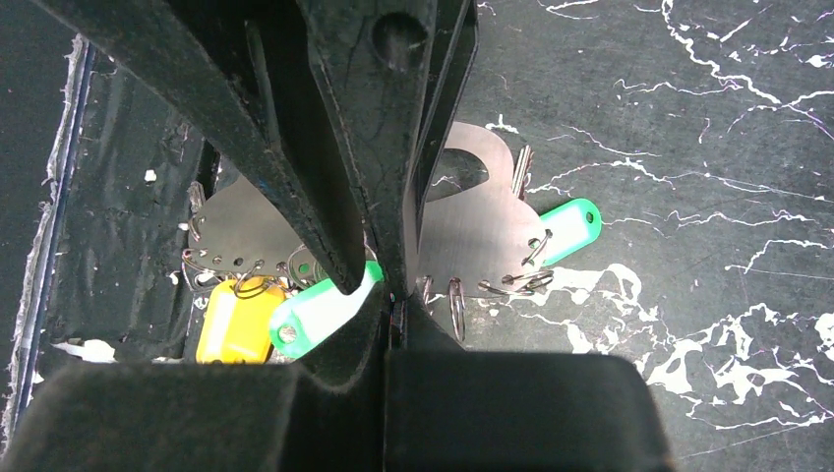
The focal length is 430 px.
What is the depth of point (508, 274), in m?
0.18
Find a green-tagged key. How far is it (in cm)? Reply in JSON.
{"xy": [571, 221], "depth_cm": 19.4}
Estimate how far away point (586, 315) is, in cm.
21.0
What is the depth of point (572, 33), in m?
0.21
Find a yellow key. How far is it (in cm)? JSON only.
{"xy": [235, 343], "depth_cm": 19.7}
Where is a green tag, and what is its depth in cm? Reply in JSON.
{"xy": [317, 312], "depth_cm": 14.8}
